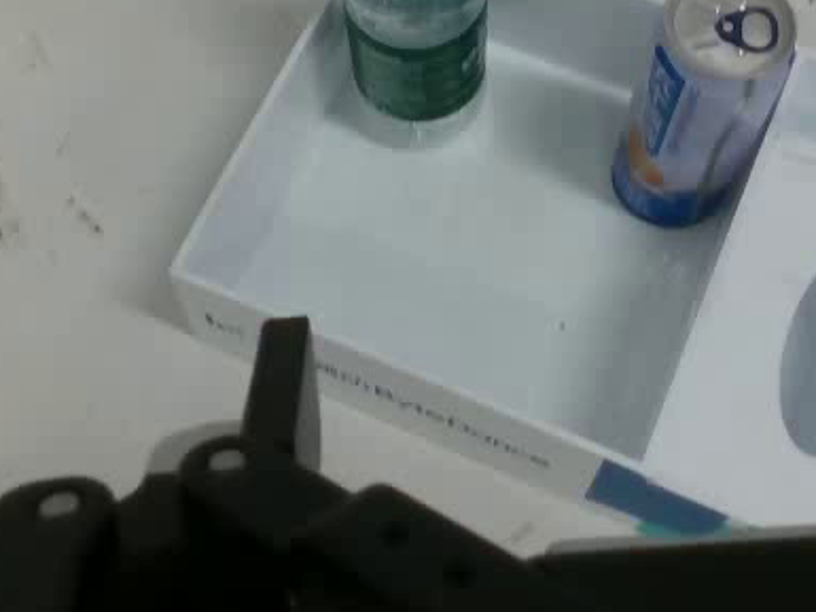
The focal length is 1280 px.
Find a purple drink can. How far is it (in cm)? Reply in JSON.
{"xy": [700, 106], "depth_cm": 48.0}
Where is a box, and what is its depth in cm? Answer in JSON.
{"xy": [437, 407], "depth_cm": 50.0}
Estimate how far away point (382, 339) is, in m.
0.558
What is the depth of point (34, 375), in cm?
55.7
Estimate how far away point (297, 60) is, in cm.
53.3
